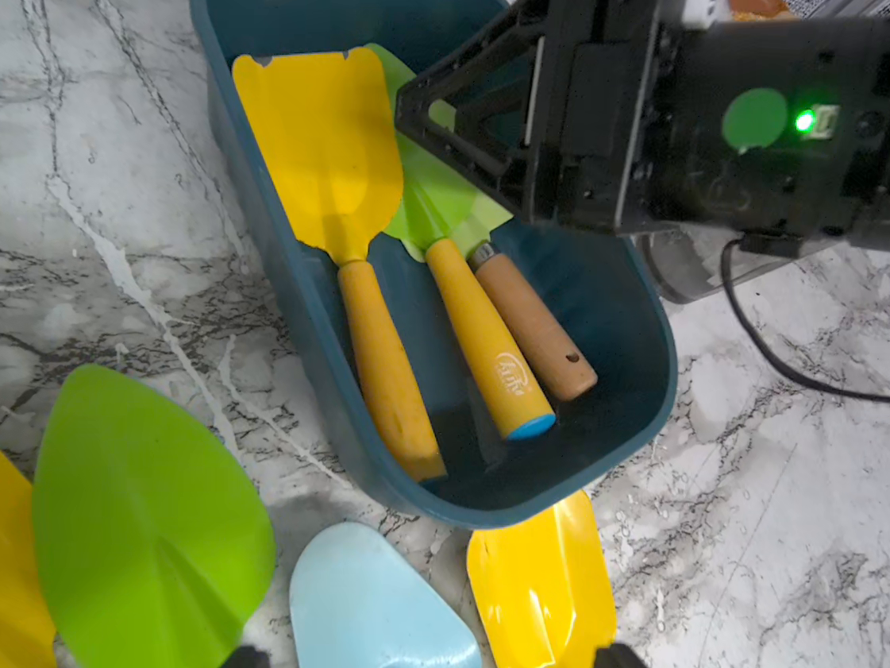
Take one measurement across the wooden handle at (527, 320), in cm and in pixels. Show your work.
True span ≈ 7.9 cm
Edges: (485, 262), (581, 394)
Span in pixels = √((581 - 485)² + (394 - 262)²) = 163 px
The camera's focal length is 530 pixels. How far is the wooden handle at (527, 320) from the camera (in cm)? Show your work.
Distance = focal length × true span / span in pixels = 530 × 7.9 / 163 = 25.7 cm
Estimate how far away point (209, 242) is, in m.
0.230
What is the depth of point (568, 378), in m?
0.251
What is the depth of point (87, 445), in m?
0.176
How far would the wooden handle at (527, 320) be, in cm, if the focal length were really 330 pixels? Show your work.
Distance = focal length × true span / span in pixels = 330 × 7.9 / 163 = 16.0 cm
